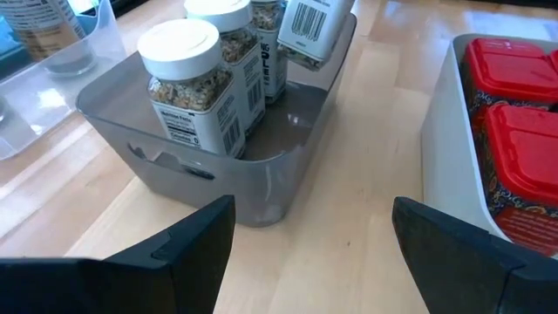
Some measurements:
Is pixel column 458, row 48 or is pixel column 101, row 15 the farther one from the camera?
Pixel column 101, row 15.

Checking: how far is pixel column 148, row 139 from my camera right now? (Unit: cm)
Approximately 15.0 cm.

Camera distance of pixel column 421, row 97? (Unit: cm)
Approximately 30.0 cm.

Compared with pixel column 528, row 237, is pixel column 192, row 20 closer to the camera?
No.

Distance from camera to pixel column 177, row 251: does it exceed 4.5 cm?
Yes.

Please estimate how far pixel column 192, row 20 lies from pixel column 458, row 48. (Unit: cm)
Approximately 19.2 cm.

